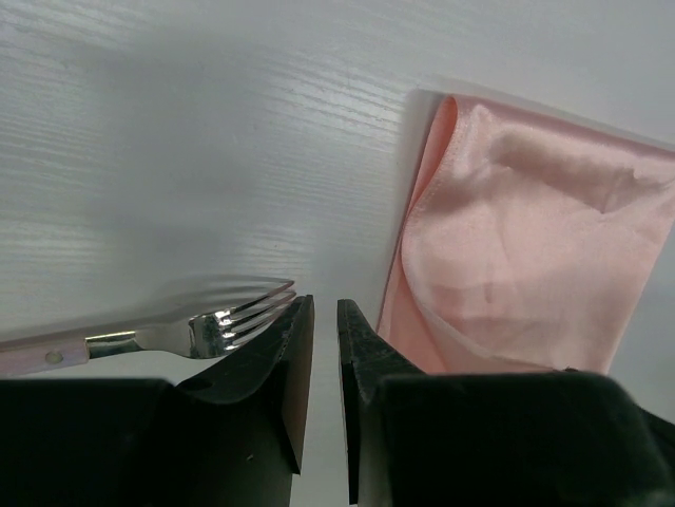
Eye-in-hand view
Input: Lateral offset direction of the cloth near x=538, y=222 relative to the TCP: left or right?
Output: right
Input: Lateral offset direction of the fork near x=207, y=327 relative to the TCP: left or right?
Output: left
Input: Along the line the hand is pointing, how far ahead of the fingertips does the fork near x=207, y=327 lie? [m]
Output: around 0.019 metres
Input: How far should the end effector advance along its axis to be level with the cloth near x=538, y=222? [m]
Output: around 0.111 metres
